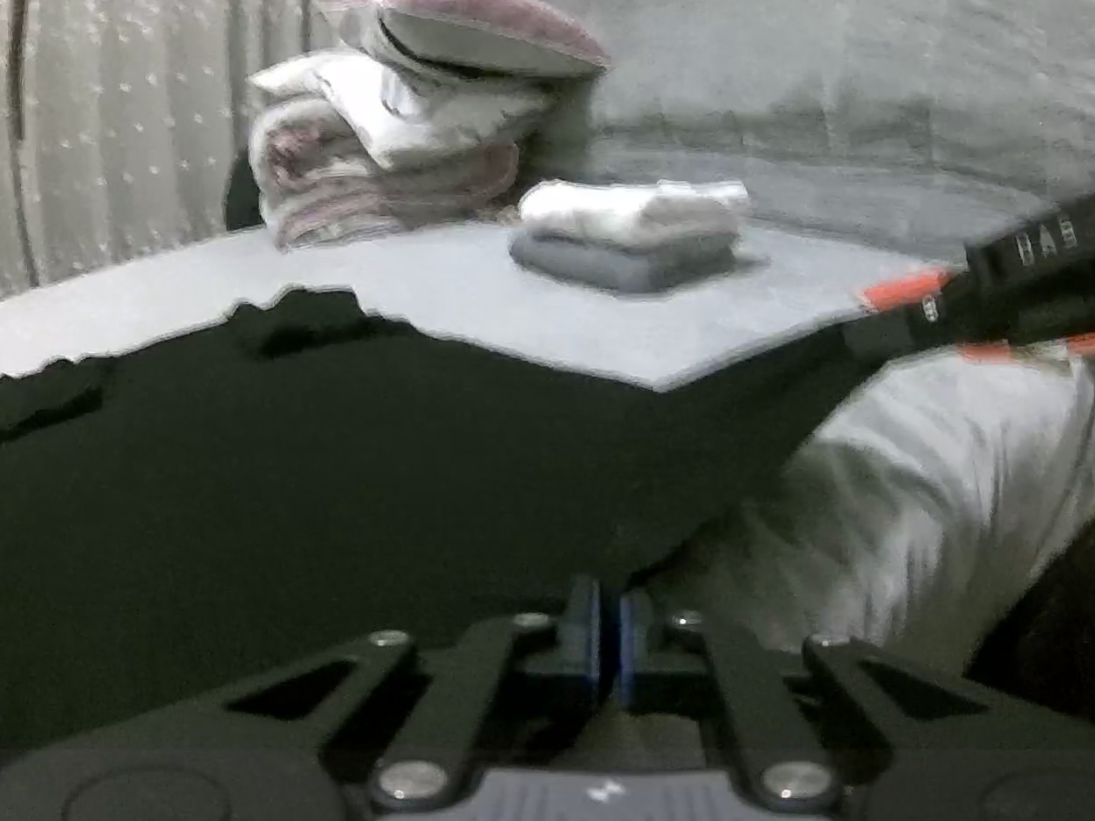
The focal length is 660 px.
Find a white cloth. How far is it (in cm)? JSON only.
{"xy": [628, 217], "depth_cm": 53.8}
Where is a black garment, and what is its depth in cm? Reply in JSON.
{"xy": [174, 518], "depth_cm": 23.3}
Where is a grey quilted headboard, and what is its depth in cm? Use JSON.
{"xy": [911, 39], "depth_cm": 60.3}
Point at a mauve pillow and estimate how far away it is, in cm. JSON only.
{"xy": [447, 18], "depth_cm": 81.6}
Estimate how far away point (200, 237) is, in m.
2.059
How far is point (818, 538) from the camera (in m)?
0.231
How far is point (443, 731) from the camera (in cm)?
7.0
